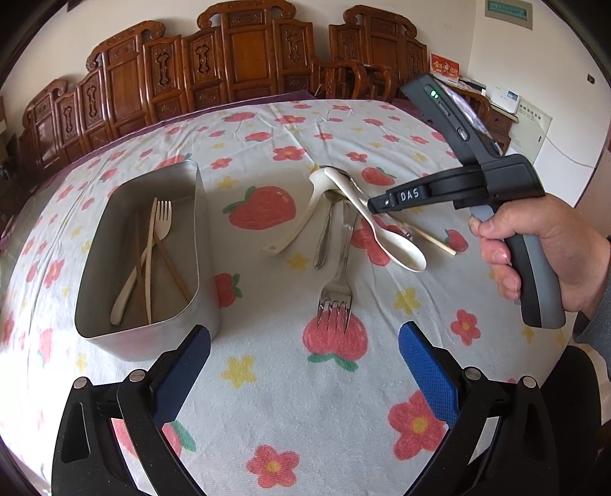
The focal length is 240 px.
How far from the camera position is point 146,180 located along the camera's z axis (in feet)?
0.764

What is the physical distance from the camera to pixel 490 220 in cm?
12.8

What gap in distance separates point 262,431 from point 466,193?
20.7cm

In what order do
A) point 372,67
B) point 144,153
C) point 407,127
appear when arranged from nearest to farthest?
point 144,153
point 407,127
point 372,67

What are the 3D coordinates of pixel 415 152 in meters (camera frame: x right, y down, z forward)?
(0.210, -0.204, 0.379)

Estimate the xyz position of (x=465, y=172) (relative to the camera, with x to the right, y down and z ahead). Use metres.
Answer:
(0.100, -0.054, 0.114)

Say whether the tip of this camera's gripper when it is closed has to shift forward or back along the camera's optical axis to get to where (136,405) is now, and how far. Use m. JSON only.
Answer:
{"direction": "back", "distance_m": 0.083}

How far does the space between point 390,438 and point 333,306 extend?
117mm

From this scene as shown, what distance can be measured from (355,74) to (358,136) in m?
0.468

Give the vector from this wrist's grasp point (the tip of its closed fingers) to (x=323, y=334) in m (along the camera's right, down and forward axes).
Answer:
(0.014, 0.023, 0.044)

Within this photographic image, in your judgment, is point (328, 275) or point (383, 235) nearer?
point (328, 275)

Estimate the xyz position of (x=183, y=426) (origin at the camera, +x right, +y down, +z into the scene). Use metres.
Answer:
(-0.089, 0.122, 0.123)

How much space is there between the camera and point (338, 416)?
0.136 m

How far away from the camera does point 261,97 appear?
101.5cm

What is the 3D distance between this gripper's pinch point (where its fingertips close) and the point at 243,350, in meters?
0.068

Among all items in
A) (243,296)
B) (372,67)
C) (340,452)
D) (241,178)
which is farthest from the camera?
(372,67)

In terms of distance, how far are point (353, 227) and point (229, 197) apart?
155 millimetres

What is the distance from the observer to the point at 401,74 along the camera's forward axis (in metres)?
1.046

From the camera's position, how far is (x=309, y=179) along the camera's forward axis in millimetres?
301

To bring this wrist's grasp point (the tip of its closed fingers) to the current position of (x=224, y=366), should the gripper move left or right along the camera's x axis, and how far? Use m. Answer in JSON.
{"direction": "left", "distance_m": 0.060}

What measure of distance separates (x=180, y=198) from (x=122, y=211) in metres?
0.083

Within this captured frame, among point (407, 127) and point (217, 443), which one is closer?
point (217, 443)

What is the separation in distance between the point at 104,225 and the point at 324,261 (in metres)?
0.242

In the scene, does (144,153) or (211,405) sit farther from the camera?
(144,153)

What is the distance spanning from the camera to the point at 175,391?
2.75 inches

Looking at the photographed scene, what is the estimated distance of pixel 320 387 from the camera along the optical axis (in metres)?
0.150

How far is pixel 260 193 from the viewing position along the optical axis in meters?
0.281
